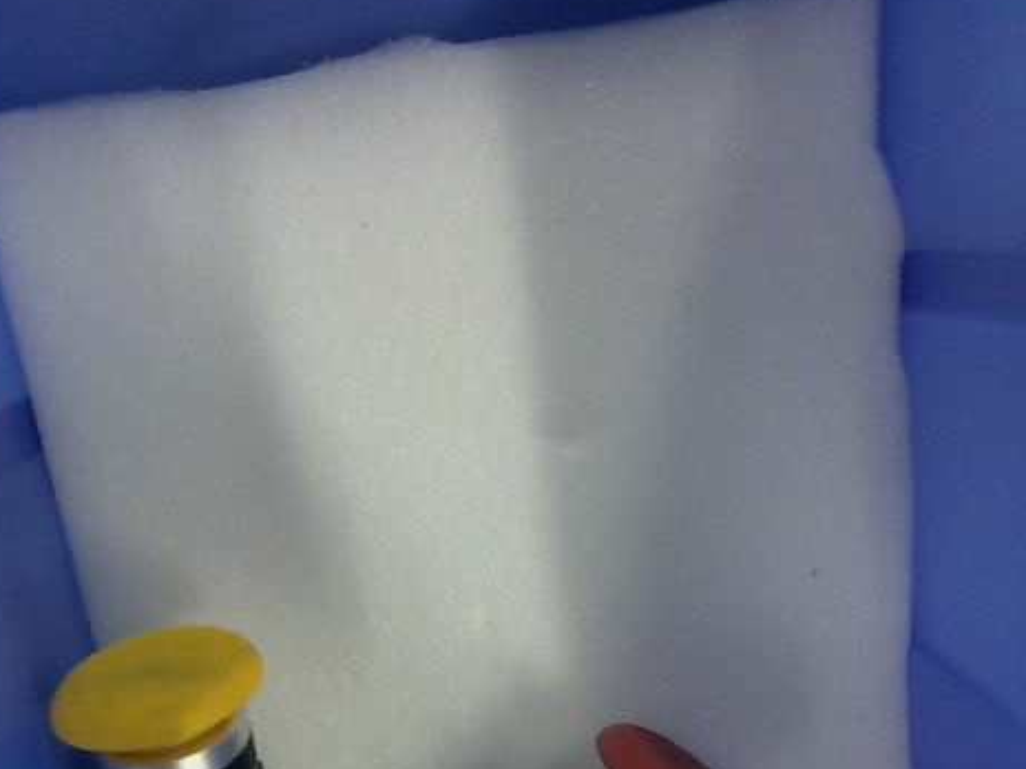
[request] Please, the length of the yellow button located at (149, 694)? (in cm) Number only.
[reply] 3.8
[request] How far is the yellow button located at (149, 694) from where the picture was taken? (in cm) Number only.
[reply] 18.6
